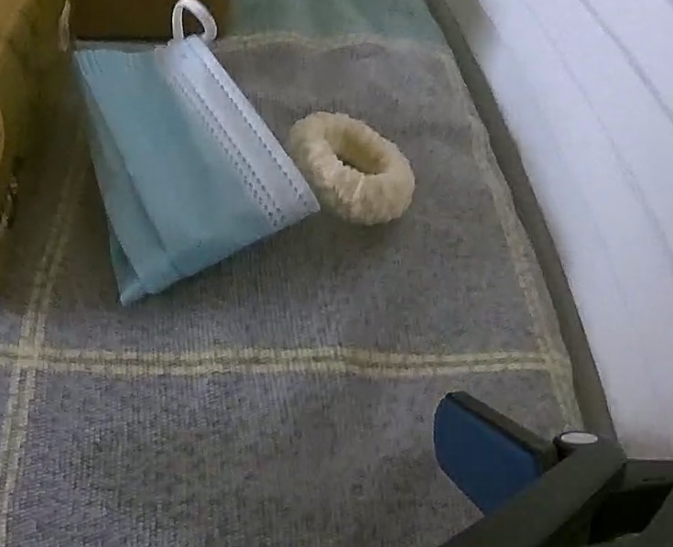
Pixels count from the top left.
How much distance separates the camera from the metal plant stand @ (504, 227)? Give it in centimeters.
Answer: metal plant stand not found
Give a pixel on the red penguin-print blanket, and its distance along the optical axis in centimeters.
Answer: no red penguin-print blanket in this image
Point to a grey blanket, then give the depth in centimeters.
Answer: (242, 396), 16.9 cm
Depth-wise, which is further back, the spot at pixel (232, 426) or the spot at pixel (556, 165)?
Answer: the spot at pixel (556, 165)
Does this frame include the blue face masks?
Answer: yes
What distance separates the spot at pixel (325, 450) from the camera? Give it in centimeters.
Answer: 16.4 cm
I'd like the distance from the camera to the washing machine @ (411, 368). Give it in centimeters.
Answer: not in this picture
